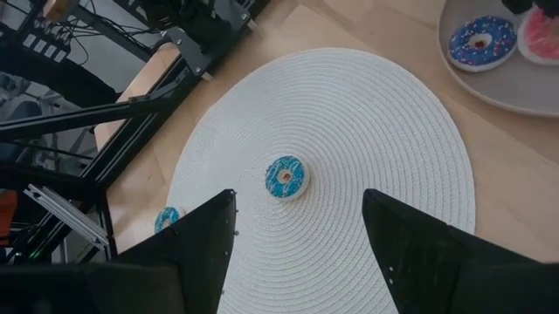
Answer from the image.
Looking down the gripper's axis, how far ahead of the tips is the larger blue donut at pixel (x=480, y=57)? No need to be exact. Around 6 inches.
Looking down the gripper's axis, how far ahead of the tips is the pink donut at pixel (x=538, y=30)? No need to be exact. Around 6 inches.
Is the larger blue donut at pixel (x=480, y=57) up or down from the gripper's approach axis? Up.
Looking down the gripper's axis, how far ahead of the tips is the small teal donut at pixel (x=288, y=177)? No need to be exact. Around 7 inches.
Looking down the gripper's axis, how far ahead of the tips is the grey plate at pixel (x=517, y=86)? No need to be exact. Around 5 inches.
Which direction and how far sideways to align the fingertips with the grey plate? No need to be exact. 7 inches to the right.
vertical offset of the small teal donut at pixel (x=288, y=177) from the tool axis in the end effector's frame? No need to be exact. 3 inches down.
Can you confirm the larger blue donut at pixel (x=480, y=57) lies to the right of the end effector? Yes.
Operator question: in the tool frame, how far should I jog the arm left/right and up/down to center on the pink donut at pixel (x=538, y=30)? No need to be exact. 7 inches to the right; 3 inches up.
